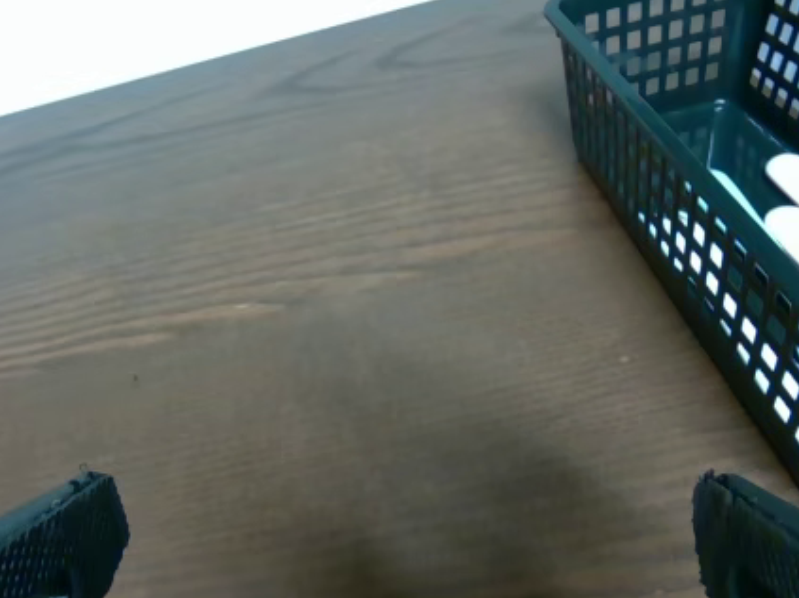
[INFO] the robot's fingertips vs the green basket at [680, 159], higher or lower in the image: Lower.
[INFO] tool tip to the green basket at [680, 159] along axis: 14 centimeters.
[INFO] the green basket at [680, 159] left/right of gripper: Right.
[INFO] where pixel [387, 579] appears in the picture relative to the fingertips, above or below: Below.
